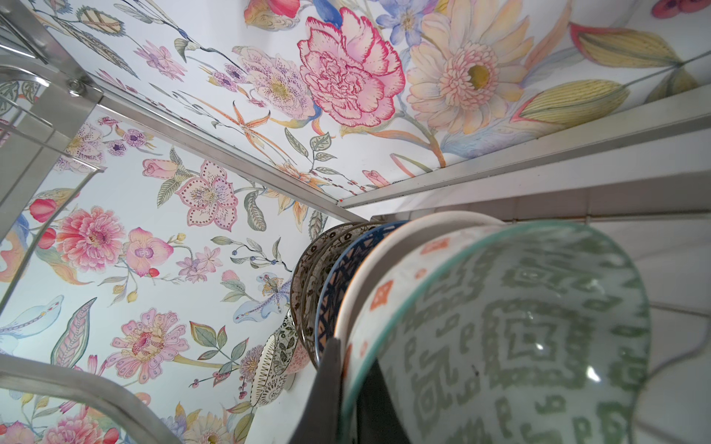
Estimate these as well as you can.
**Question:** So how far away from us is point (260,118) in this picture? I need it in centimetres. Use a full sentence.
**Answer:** In this image, the depth of point (260,118) is roughly 45.9 cm.

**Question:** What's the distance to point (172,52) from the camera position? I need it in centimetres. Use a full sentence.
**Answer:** The camera sees point (172,52) at a depth of 37.0 cm.

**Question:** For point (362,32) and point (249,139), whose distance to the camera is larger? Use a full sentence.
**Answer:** When point (362,32) and point (249,139) are compared by camera distance, the farther is point (249,139).

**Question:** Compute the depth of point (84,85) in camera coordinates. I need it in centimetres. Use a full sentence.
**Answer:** From the lens, point (84,85) is about 19.3 cm away.

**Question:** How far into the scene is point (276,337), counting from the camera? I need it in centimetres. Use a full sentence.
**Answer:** The image puts point (276,337) at a depth of 47.5 cm.

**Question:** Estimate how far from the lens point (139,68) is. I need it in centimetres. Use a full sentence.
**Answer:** Along the camera's viewing axis, point (139,68) is 44.9 cm out.

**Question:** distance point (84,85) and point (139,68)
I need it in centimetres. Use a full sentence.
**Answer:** distance from point (84,85) to point (139,68) is roughly 34.4 cm

